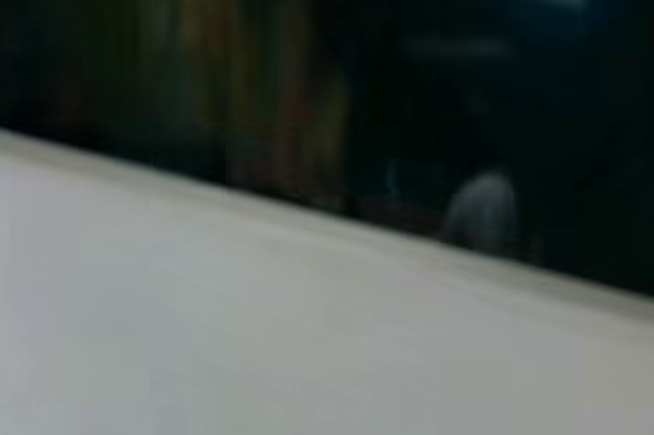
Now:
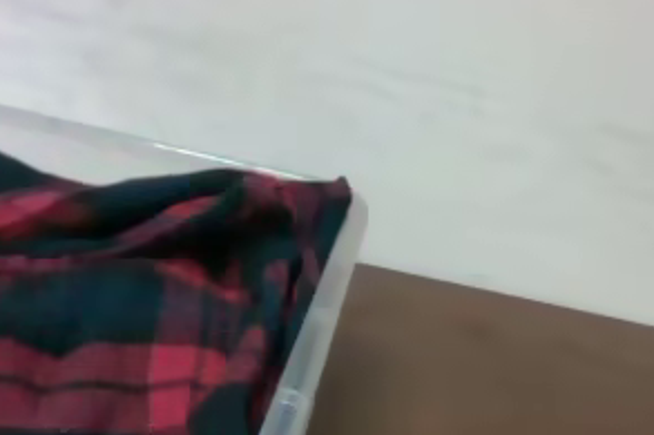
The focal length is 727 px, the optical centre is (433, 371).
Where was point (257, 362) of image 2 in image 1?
out of view
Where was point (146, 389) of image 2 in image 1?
out of view
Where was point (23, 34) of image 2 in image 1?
out of view
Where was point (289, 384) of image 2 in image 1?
out of view
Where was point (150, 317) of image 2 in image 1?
out of view
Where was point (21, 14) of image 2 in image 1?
out of view
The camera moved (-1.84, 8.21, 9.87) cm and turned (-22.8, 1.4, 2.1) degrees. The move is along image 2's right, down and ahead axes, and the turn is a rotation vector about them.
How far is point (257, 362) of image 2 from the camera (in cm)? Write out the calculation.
Same point in image 1: out of view, so can't triangulate
Estimated depth ~ 21.6 cm
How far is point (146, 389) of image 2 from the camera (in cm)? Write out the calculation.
Same point in image 1: out of view, so can't triangulate
Estimated depth ~ 20.8 cm
